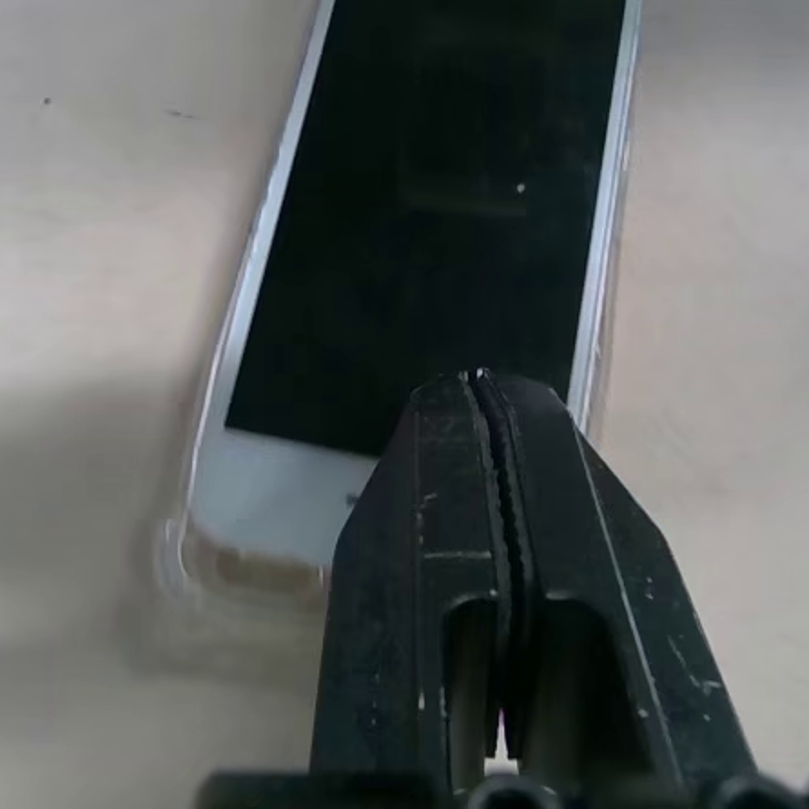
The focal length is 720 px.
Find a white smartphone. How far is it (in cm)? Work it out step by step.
Pixel: (432, 238)
Endpoints: (261, 210), (606, 276)
Apparent size = √((606 − 261)² + (276 − 210)²) = 351 px
True size ≈ 5.6 cm
Depth = focal length × true size / apparent size = 720 × 5.6 / 351 = 11.5 cm
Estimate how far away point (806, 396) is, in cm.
10.8
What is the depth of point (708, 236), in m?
0.115
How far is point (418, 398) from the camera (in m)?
0.090
